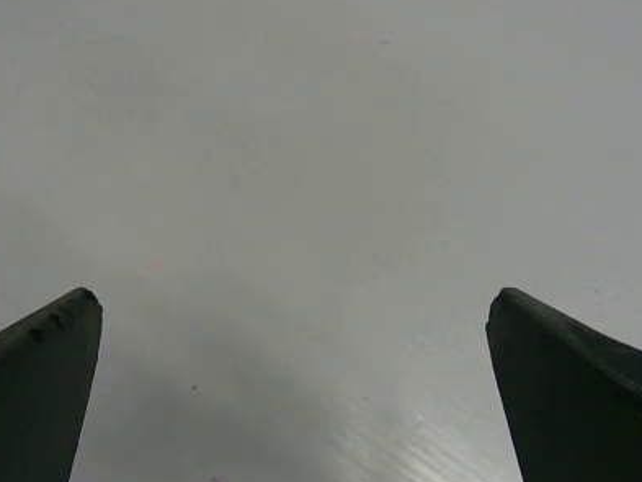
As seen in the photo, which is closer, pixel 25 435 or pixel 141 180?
pixel 25 435

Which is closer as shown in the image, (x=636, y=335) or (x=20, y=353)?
(x=20, y=353)

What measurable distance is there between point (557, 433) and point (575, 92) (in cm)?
29.1

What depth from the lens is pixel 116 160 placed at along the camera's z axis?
0.344m

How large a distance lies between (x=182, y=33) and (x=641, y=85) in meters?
0.264

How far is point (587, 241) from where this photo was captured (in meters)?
0.333

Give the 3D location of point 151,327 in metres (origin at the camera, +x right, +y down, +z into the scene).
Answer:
(-0.084, 0.043, 0.318)

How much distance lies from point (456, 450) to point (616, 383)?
224mm

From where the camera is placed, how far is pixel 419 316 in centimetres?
32.1

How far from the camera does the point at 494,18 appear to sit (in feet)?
1.225

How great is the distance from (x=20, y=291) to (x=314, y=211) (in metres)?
0.155

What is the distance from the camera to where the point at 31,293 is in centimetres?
32.2

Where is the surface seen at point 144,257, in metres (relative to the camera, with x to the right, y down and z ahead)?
(-0.091, 0.008, 0.328)

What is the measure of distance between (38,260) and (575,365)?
0.291 metres

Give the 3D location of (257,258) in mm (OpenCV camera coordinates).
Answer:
(-33, 9, 329)

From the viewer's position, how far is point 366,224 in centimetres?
33.4

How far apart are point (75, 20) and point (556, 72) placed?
28.2 cm

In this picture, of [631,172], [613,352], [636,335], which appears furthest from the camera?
[631,172]

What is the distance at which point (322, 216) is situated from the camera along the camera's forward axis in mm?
336

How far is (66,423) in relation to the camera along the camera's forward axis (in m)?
0.127

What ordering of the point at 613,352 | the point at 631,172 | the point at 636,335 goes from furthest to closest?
1. the point at 631,172
2. the point at 636,335
3. the point at 613,352

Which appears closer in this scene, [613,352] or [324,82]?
[613,352]

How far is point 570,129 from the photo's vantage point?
1.155 ft
